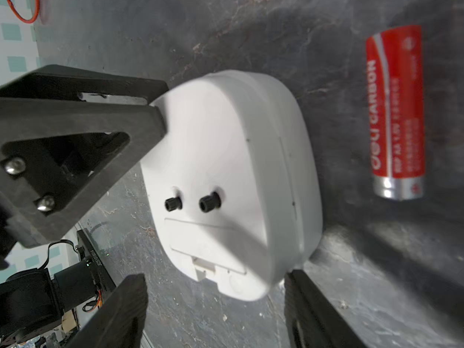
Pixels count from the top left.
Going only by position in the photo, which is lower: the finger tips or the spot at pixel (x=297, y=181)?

the finger tips

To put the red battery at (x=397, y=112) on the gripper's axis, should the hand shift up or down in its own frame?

up

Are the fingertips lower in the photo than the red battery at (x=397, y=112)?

yes

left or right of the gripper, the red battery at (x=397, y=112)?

right

